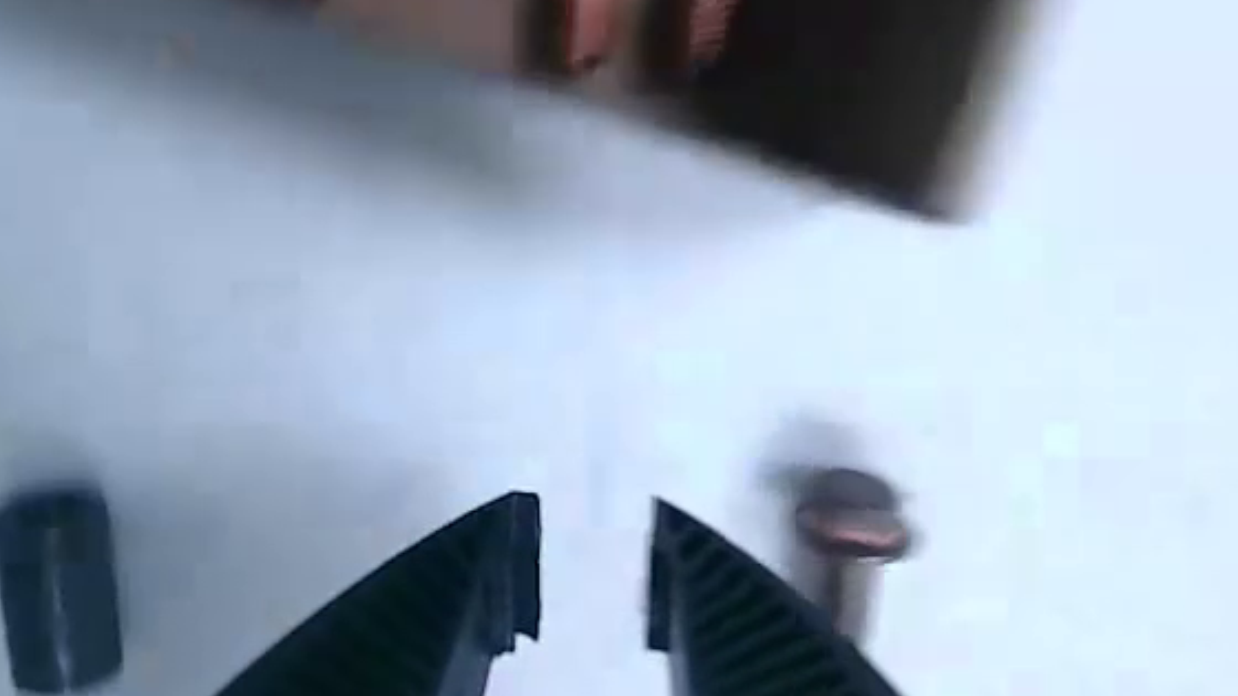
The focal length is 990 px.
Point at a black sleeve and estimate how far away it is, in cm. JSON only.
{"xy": [54, 584], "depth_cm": 16.4}
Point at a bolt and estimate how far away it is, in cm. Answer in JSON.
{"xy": [850, 533], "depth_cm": 16.1}
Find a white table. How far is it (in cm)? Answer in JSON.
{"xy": [317, 343], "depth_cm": 16.9}
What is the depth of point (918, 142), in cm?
11.1
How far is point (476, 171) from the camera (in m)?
0.161
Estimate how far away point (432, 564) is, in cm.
11.7
